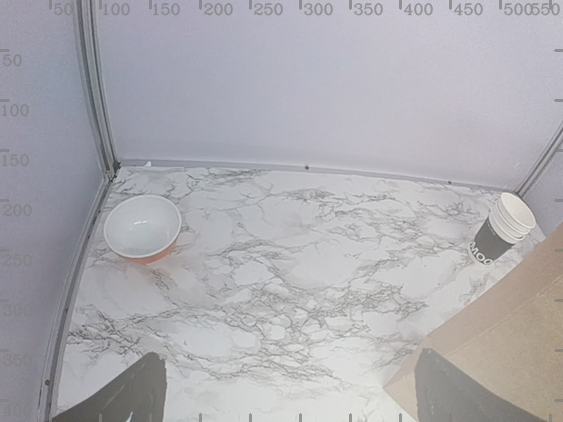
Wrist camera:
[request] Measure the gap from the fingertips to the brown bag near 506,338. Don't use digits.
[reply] Nineteen centimetres.
